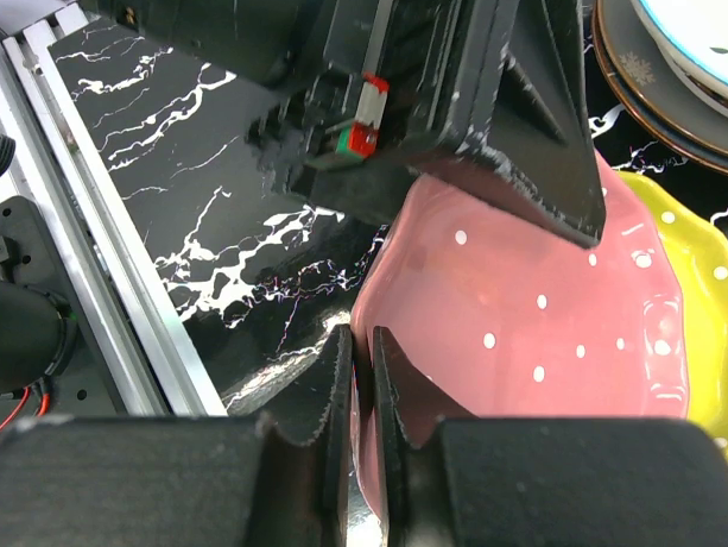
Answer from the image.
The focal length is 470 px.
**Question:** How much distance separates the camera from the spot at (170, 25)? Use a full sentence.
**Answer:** Relative to the camera, the spot at (170, 25) sits at a depth of 12.0 centimetres.

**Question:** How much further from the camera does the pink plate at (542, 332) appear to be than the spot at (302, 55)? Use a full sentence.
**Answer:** Along the optical axis, the pink plate at (542, 332) is offset behind the spot at (302, 55) by 5.3 centimetres.

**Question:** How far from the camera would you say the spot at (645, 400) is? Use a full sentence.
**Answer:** From the viewpoint of this photo, the spot at (645, 400) is 20.7 centimetres away.

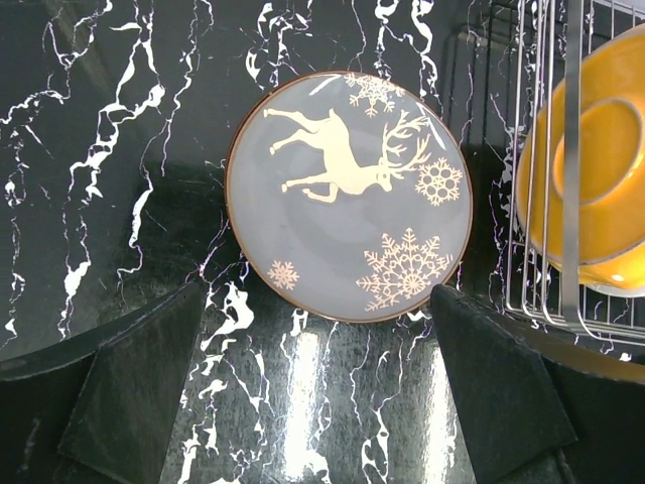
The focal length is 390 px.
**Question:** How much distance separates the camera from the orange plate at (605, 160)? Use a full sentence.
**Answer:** Relative to the camera, the orange plate at (605, 160) sits at a depth of 27.6 centimetres.

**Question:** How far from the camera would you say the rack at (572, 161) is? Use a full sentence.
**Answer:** From the viewpoint of this photo, the rack at (572, 161) is 28.9 centimetres away.

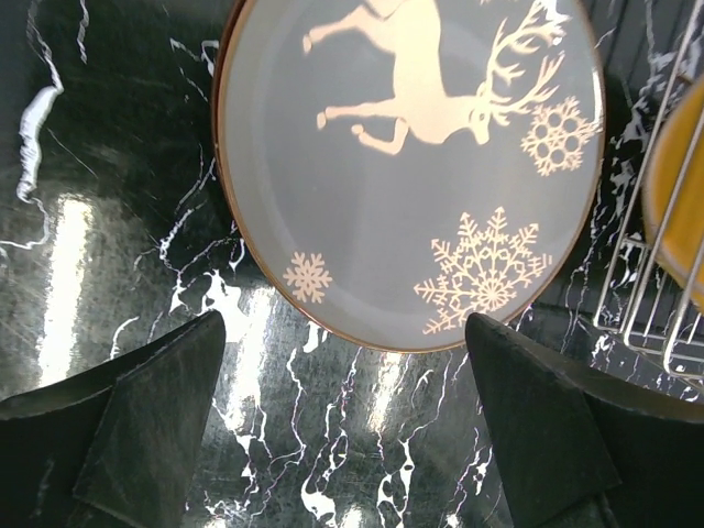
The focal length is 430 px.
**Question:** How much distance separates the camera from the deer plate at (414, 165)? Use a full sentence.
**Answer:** Relative to the camera, the deer plate at (414, 165) sits at a depth of 22.1 centimetres.

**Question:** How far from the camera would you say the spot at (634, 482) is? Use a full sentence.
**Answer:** From the viewpoint of this photo, the spot at (634, 482) is 6.4 centimetres away.

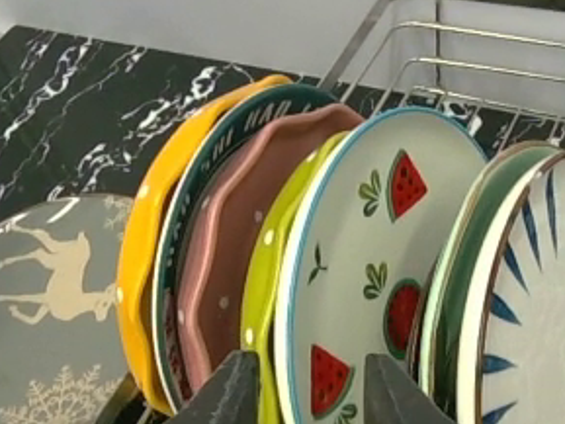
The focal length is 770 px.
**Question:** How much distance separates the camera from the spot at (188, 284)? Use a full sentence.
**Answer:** Relative to the camera, the spot at (188, 284) sits at a depth of 33.7 centimetres.

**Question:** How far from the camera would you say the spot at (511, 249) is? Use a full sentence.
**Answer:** From the viewpoint of this photo, the spot at (511, 249) is 31.1 centimetres away.

